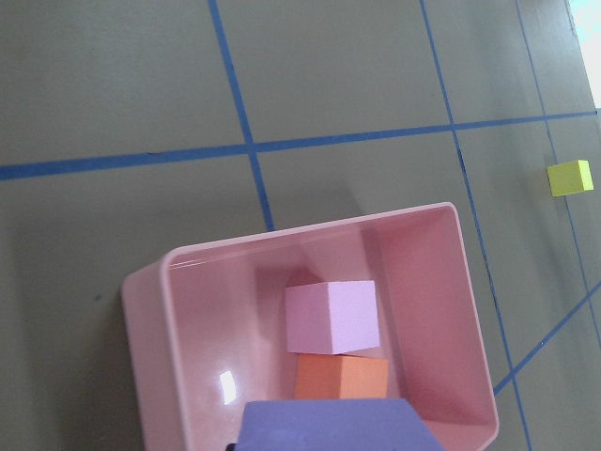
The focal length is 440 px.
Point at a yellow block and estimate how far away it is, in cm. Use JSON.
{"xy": [570, 178], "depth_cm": 85.6}
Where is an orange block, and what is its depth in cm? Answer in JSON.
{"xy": [324, 376], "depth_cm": 36.9}
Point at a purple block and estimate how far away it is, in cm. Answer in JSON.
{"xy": [332, 425], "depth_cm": 12.0}
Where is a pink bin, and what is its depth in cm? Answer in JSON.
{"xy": [205, 317], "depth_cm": 34.8}
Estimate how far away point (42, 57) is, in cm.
30.7
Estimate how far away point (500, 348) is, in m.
0.647
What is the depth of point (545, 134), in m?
0.889
